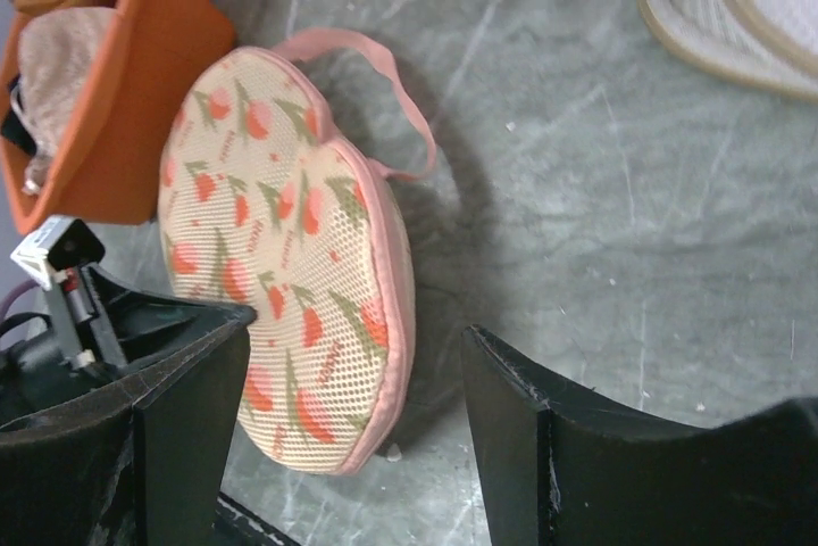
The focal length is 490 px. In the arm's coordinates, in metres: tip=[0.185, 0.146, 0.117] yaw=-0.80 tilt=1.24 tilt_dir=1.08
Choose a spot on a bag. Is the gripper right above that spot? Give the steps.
Bag: at (281, 222)
Where the gripper would land: (517, 355)
Error right in the image ≈ -0.114 m
Error up in the image ≈ 0.079 m
Image right, in the arm's axes = (cos(yaw), sin(yaw)) = (cos(-0.80), sin(-0.80)) = (0.697, -0.717)
Image up, in the arm's axes = (-sin(yaw), cos(yaw)) = (0.717, 0.697)
Move = error right × image right + error up × image up = -0.114 × (0.697, -0.717) + 0.079 × (0.717, 0.697) = (-0.023, 0.137) m
New position = tip + move = (0.185, 0.146) + (-0.023, 0.137) = (0.162, 0.283) m
Distance to move = √((-0.023)² + 0.137²) = 0.139 m
Lined up (within 0.02 m)? 0.139 ≥ 0.02, so no
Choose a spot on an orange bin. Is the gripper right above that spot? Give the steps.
Orange bin: at (170, 36)
Where the gripper would land: (517, 355)
Error right in the image ≈ -0.242 m
Error up in the image ≈ 0.263 m
Image right, in the arm's axes = (cos(yaw), sin(yaw)) = (cos(-0.80), sin(-0.80)) = (0.697, -0.717)
Image up, in the arm's axes = (-sin(yaw), cos(yaw)) = (0.717, 0.697)
Move = error right × image right + error up × image up = -0.242 × (0.697, -0.717) + 0.263 × (0.717, 0.697) = (0.020, 0.357) m
New position = tip + move = (0.185, 0.146) + (0.020, 0.357) = (0.205, 0.503) m
Distance to move = √(0.020² + 0.357²) = 0.358 m
Lined up (within 0.02 m)? 0.358 ≥ 0.02, so no
